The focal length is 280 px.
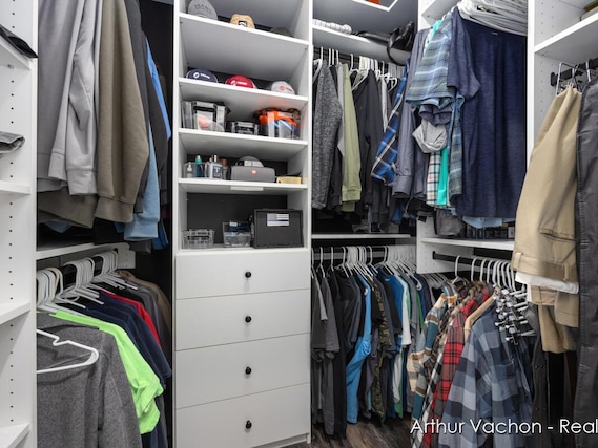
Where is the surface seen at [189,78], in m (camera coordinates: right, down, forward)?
(-0.51, -0.68, 1.32)

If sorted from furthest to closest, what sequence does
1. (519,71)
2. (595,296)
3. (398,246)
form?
(398,246), (519,71), (595,296)

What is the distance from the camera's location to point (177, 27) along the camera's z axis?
4.01ft

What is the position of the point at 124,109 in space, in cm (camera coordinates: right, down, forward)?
(-51, -34, 84)

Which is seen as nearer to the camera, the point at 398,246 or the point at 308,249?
the point at 308,249

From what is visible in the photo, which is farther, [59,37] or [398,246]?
[398,246]

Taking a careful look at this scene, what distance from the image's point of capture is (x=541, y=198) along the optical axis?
74cm

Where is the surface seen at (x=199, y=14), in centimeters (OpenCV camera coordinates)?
(-45, -94, 127)

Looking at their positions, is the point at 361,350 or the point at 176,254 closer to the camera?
the point at 176,254

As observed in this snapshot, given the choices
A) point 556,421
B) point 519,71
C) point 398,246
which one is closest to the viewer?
point 556,421

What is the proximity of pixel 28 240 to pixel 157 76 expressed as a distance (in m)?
0.82

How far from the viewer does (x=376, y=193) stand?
147 cm

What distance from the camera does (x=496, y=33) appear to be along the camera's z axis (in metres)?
1.21

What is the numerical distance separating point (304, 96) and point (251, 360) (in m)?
1.30

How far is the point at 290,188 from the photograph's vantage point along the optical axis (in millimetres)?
1409

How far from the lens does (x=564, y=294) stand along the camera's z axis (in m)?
0.76

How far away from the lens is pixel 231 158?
1714 millimetres

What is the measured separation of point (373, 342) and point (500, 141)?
1103 millimetres

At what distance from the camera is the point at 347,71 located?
4.89 feet

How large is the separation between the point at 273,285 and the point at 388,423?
1054mm

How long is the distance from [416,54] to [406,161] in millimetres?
508

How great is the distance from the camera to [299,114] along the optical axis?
1.52m

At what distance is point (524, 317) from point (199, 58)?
6.23 ft
